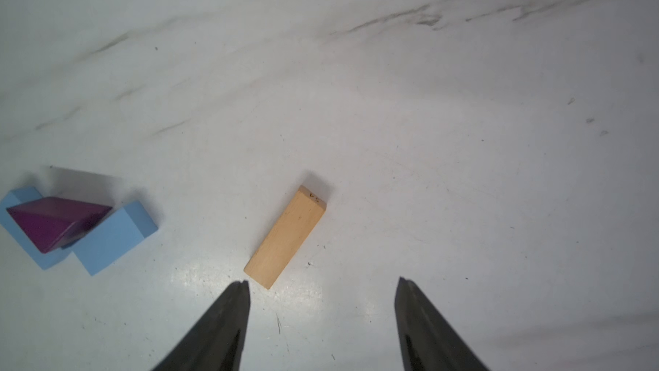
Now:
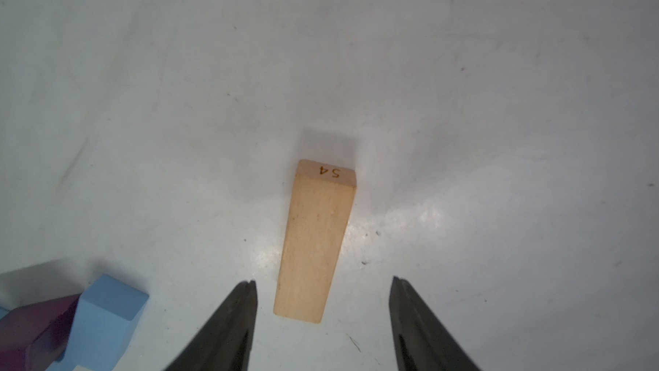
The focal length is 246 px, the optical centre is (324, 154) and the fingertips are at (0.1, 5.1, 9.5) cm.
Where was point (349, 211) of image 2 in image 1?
[316, 223]
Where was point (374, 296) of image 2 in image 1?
[306, 290]
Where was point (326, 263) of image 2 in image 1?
[291, 247]
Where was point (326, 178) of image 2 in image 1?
[312, 199]
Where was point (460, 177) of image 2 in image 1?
[378, 232]
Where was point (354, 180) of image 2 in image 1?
[325, 208]
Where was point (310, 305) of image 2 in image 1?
[268, 274]
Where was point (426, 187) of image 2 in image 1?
[359, 230]
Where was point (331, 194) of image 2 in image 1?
[311, 208]
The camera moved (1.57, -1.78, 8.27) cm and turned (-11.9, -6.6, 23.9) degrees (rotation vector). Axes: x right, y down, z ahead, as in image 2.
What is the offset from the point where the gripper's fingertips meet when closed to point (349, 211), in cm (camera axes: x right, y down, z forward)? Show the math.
Match in image 1: (316, 223)
Lens distortion: small, but non-square pixels can throw off triangulation
Estimated depth: about 9.8 cm
Right of the camera: about 1.0 cm
Down from the camera: about 2.1 cm
Offset = (right, down, depth) - fingertips = (1.0, 2.1, 9.8) - (0.1, 5.1, 9.5) = (0.9, -3.0, 0.3) cm
If I closed now, would that point be between the fingertips? no
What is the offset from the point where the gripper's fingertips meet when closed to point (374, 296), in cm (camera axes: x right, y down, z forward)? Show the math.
Match in image 1: (306, 290)
Lens distortion: small
With the camera's turn undone = (306, 290) rotated by (11.9, 6.6, -23.9) degrees = (376, 222)
Shift in y = 222 - 296 = -74 px
Pixels from centre = 222 - 154 = 68 px
Depth = (focal length * move down - pixels from centre * move ahead) / shift = (246 * (-1.78) - 68 * 8.27) / (-74) = (-437.88 - 562.36) / (-74) = -1000.24 / (-74) = 13.5 cm
Right of the camera: about 2.7 cm
Down from the camera: about 7.3 cm
Offset = (right, down, depth) - fingertips = (2.7, 7.3, 13.5) - (0.1, 5.1, 9.5) = (2.6, 2.2, 4.0) cm
If I closed now, would that point be between the fingertips? no
